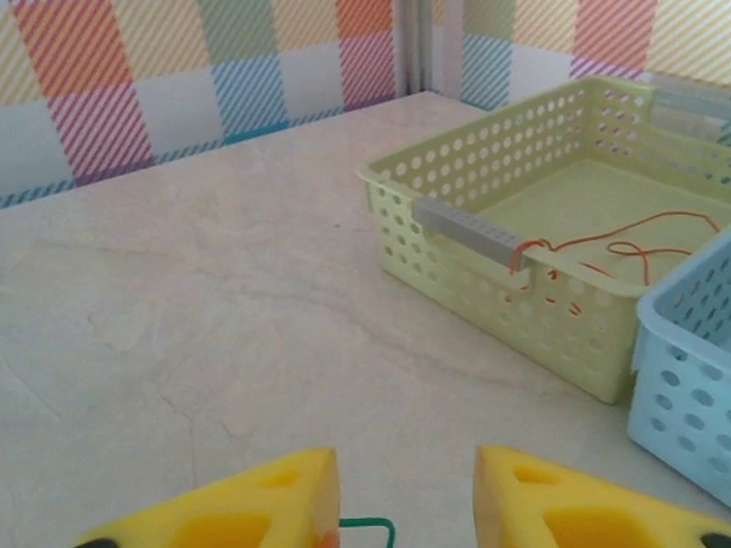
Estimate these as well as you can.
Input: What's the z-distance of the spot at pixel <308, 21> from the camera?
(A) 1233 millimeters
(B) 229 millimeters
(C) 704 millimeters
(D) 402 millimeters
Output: C
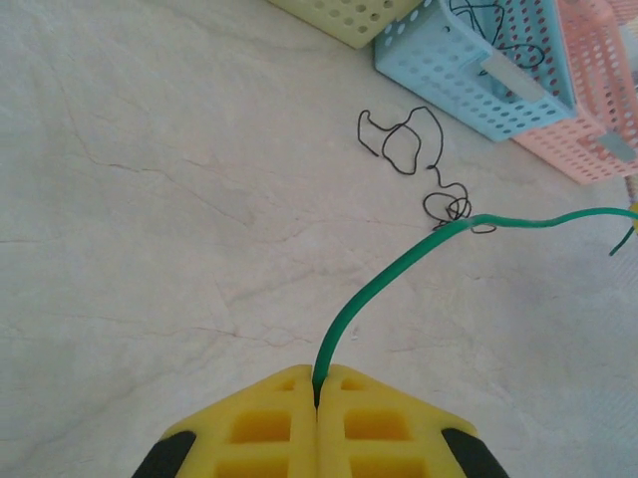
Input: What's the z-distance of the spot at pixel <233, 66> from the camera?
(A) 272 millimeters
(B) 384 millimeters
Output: A
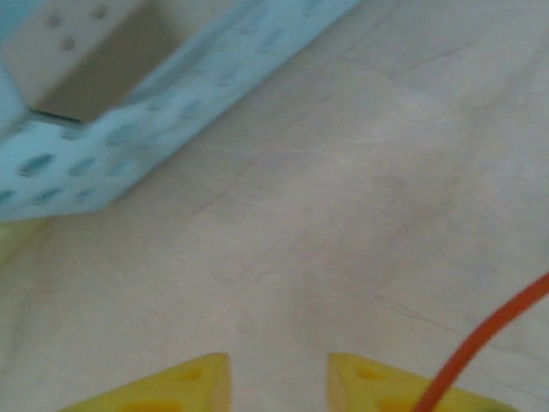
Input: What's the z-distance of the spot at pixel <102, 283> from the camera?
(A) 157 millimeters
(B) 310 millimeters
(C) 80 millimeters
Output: A
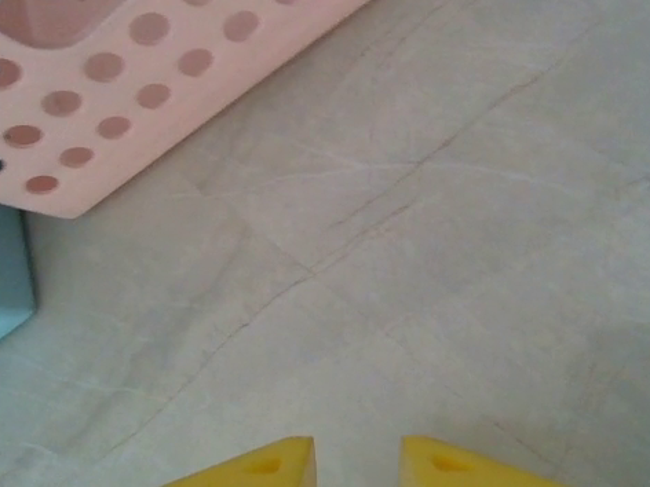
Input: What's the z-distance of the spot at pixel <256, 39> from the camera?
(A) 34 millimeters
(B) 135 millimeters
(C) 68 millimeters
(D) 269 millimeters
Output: B
